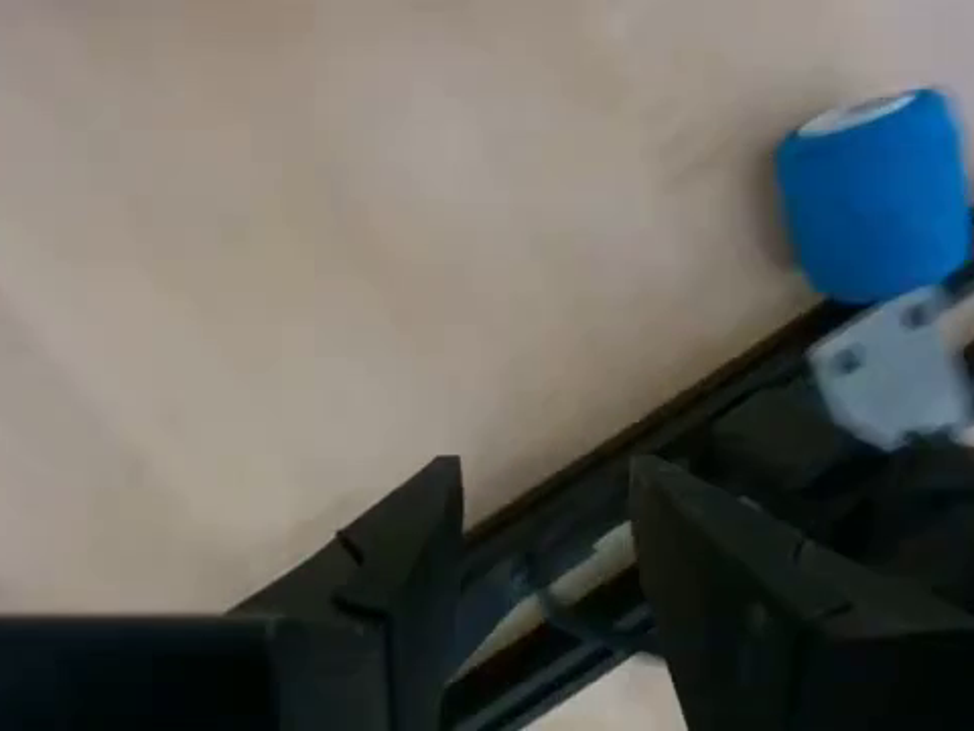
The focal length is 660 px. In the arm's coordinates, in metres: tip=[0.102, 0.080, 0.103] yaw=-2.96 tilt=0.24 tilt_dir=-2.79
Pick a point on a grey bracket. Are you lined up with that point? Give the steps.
Grey bracket: pixel (885, 366)
Where the gripper would land: (433, 320)
Error right in the image ≈ 0.145 m
Error up in the image ≈ -0.014 m
Image right, in the arm's axes = (cos(yaw), sin(yaw)) = (cos(-2.96), sin(-2.96)) = (-0.984, -0.181)
Image up, in the arm's axes = (-sin(yaw), cos(yaw)) = (0.181, -0.984)
Move = error right × image right + error up × image up = 0.145 × (-0.984, -0.181) + (-0.014) × (0.181, -0.984) = (-0.145, -0.012) m
Target = tip + move = (0.102, 0.080) + (-0.145, -0.012) = (-0.043, 0.068) m
Distance to move = √((-0.145)² + (-0.012)²) = 0.145 m
Lined up (within 0.02 m)? 0.145 ≥ 0.02, so no
